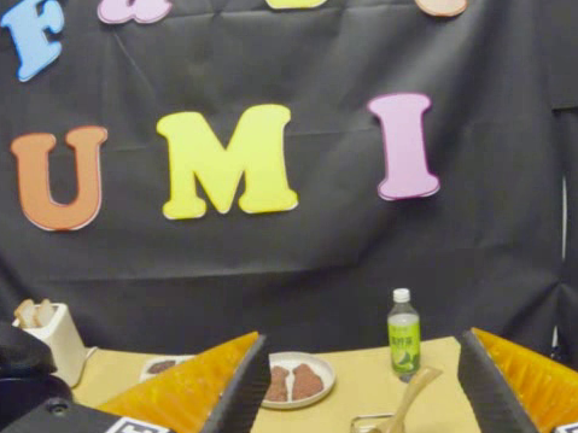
- Tell which is farther away: the bottle at <404, 333> or the wooden spoon at <407, 404>.
- the bottle
- From the camera, how far is the point at <202, 167>? Roughly is fine.
- approximately 999 mm
- How far is the point at <503, 64> from where the picture was taken? Roughly is fine.
- approximately 937 mm
- Find the depth of the point at <127, 147>. Roughly is fine.
- approximately 958 mm
- What distance separates the point at <381, 339> from the camera? Roughly is fine.
- approximately 1030 mm
- How far is the point at <480, 135> from me, looking through this camera? Roughly is fine.
- approximately 967 mm
- Can you estimate how far the point at <202, 167> is from the wooden spoon at <407, 404>? Roughly is fine.
- approximately 793 mm
